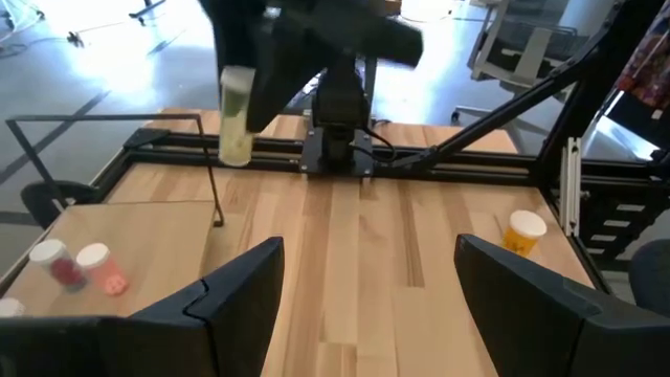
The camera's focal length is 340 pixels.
To give the pale bottle at <236, 118> more sideways clearance from the orange bottle at <520, 233>, which way should the pale bottle at <236, 118> be slid in the image, left or right? Left
Rotating the picture 90 degrees counterclockwise, which would sit farther right, the orange bottle at <520, 233> or the pale bottle at <236, 118>? The orange bottle
To centre the orange bottle at <520, 233> by extending the frame, which side should I extend, right or left? Right
